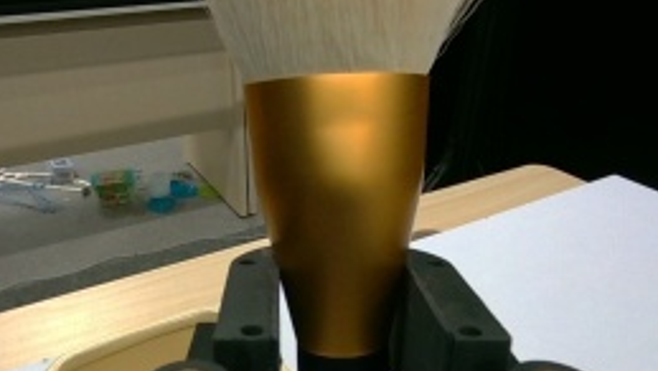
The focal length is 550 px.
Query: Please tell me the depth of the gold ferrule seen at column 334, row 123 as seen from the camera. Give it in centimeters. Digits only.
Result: 7.4
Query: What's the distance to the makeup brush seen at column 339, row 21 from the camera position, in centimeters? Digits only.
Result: 7.1
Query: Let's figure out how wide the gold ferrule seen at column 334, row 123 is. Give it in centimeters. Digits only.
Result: 2.2
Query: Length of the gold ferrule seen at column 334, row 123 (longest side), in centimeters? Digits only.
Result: 4.2
